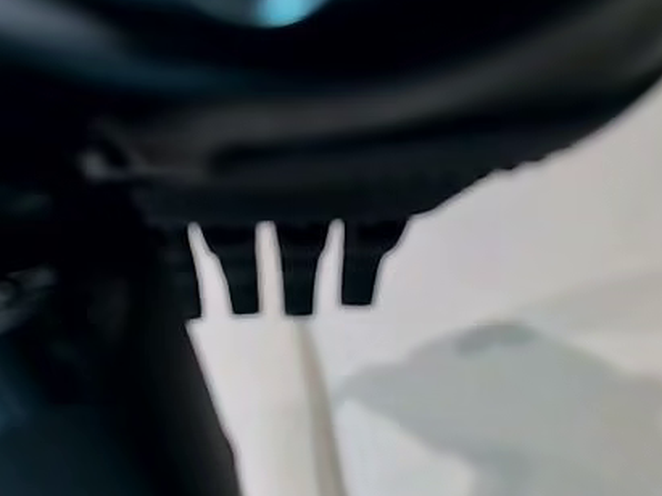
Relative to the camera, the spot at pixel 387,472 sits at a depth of 27.4 centimetres.
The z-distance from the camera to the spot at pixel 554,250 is 25.0 centimetres.
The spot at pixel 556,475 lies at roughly 22.3 centimetres from the camera.
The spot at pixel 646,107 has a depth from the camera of 24.3 centimetres.
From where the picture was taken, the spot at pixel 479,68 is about 5.4 centimetres away.
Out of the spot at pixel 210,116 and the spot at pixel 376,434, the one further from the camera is the spot at pixel 376,434.
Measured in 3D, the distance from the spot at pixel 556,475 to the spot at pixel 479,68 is 22.8 centimetres.
